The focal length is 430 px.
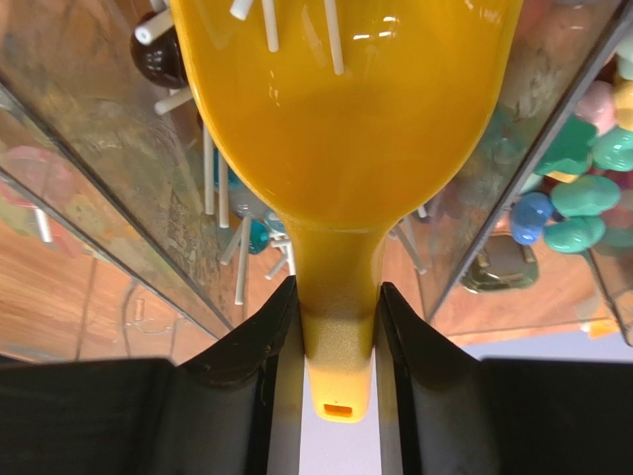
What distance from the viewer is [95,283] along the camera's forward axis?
0.263m

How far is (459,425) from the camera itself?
4.5 cm

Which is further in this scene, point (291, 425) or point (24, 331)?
point (24, 331)

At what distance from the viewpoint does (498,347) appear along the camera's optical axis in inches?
23.34

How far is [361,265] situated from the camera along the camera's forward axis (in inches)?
4.32

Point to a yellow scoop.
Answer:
(343, 119)

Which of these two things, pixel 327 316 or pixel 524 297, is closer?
pixel 327 316

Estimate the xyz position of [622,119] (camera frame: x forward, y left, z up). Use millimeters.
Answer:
(133, -101, 39)

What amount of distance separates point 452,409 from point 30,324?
0.360 meters

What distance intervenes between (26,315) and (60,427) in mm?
330

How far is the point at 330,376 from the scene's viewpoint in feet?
0.415

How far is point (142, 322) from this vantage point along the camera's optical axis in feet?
1.120

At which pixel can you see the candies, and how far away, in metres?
[576,193], 0.158 metres

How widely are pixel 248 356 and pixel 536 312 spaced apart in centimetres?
43.4

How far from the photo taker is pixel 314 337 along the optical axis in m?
0.121

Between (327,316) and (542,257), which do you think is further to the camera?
(542,257)

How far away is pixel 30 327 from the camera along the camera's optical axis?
1.072ft

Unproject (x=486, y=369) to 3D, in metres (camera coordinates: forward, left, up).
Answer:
(0.036, -0.015, -0.012)

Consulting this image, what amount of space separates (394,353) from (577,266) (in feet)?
0.984
